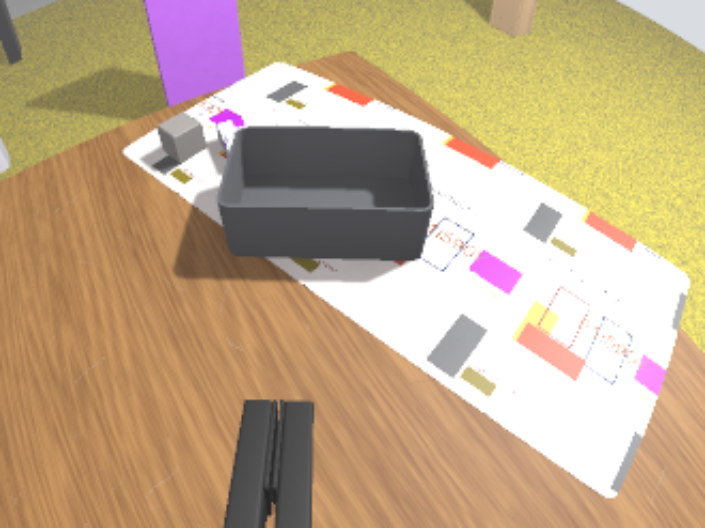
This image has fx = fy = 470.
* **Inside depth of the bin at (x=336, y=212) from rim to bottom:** 5 centimetres
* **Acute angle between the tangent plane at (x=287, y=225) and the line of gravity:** 0°
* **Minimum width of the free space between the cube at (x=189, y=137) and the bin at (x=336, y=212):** 6 centimetres
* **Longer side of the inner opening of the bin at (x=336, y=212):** 15 centimetres
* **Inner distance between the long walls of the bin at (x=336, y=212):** 9 centimetres
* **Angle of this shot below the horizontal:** 51°
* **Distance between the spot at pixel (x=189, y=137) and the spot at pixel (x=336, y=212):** 19 centimetres
